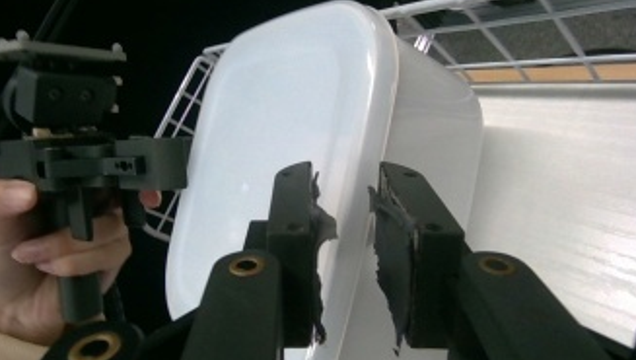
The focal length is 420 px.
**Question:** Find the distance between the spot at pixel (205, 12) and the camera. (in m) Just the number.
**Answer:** 1.102

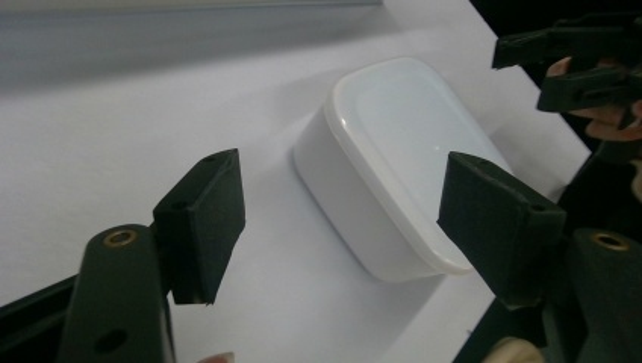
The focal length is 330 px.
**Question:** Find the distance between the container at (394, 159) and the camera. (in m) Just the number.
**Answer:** 0.170

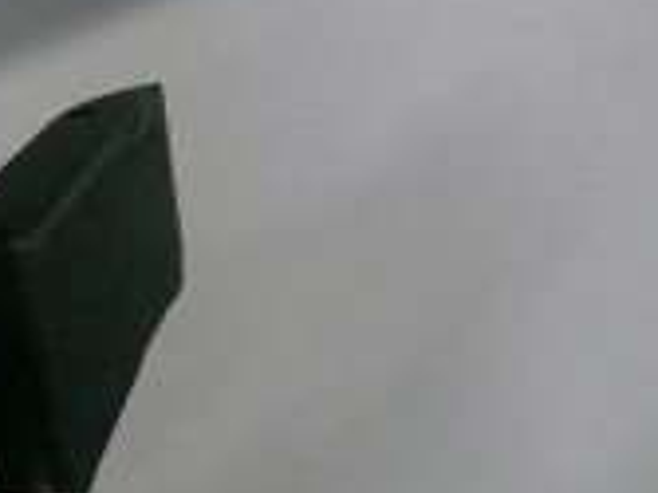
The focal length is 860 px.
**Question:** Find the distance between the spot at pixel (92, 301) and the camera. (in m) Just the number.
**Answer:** 0.086

